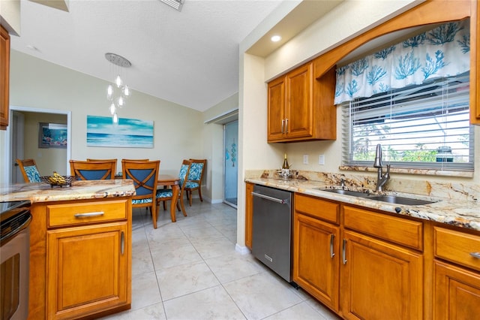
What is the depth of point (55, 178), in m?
1.610
